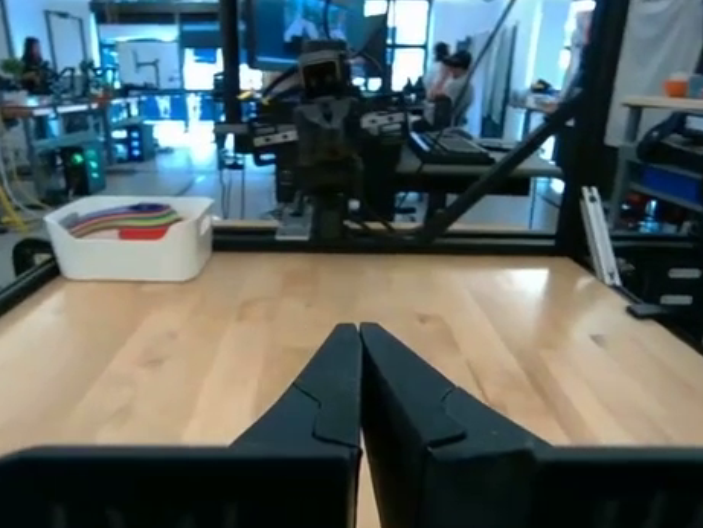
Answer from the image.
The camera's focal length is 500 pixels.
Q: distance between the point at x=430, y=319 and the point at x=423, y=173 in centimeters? 63 cm
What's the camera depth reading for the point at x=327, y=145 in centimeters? 53 cm
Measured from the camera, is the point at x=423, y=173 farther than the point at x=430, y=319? Yes
